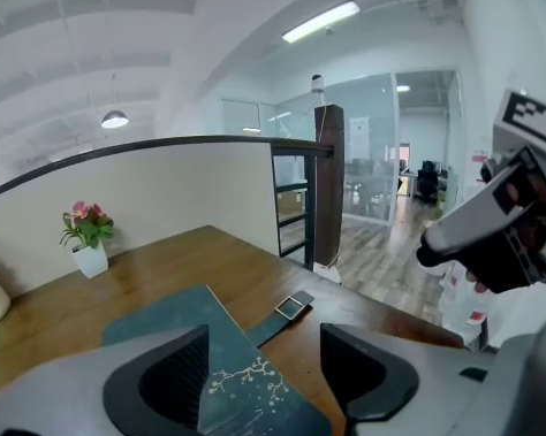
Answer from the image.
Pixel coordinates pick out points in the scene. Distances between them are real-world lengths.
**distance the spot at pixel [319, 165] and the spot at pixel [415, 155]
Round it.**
Around 3.33 meters.

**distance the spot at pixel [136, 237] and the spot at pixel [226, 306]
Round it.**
Around 0.37 meters.

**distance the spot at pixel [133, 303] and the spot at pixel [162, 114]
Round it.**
Around 4.61 meters.

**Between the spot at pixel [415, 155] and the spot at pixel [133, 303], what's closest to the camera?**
The spot at pixel [133, 303].

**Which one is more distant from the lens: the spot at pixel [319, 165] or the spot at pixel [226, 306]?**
The spot at pixel [319, 165].

